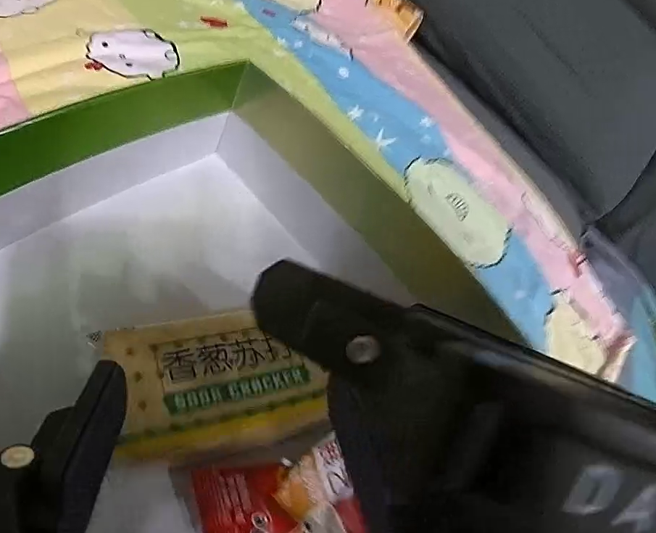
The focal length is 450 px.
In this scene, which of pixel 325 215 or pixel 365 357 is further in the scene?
pixel 325 215

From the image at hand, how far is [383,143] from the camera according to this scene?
1.179 ft

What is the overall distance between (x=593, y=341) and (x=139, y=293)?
44.4 centimetres

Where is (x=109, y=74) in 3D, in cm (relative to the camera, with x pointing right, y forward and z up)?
(-13.8, 24.6, 12.8)

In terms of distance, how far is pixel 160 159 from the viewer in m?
0.211

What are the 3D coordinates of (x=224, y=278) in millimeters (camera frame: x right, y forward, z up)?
(-50, 211, -6)

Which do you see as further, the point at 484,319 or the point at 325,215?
the point at 325,215

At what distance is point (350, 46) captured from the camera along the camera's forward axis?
464 millimetres

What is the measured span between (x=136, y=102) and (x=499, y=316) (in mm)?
180

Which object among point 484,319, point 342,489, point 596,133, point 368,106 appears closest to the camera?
point 342,489

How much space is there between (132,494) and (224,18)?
0.386 metres

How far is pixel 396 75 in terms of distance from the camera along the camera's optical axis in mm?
473

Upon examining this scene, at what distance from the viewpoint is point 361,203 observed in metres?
0.206

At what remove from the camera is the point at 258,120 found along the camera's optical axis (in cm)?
21.9

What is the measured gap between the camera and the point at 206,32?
1.084 feet

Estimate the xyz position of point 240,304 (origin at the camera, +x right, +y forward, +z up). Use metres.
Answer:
(-0.041, 0.207, -0.018)

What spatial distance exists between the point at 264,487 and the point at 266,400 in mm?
36

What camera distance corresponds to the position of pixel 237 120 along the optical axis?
0.227 metres

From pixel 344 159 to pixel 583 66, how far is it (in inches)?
21.79

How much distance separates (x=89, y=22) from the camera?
0.879ft

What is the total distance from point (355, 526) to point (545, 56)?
2.056 ft

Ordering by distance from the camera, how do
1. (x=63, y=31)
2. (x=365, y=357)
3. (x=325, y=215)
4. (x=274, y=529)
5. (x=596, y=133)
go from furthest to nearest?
(x=596, y=133)
(x=63, y=31)
(x=325, y=215)
(x=274, y=529)
(x=365, y=357)
